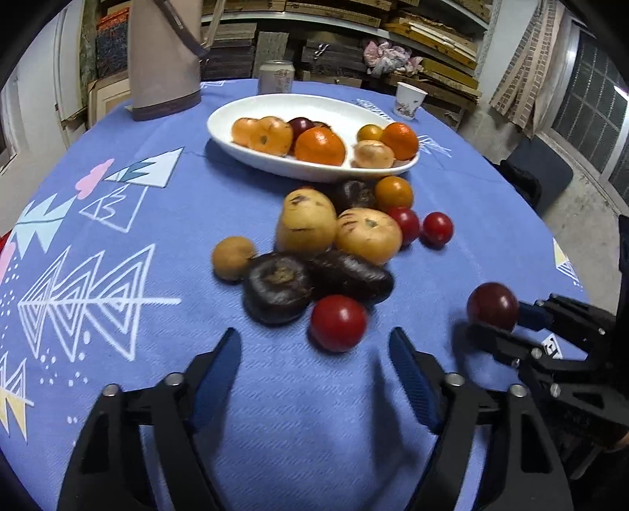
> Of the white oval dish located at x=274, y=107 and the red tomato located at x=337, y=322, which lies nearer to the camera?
red tomato
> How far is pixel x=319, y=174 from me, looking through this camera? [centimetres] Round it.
19
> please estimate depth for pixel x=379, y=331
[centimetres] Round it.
14
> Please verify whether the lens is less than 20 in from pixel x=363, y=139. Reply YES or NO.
YES
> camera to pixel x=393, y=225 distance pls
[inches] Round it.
6
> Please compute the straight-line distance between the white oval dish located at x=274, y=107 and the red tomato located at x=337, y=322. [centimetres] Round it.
34
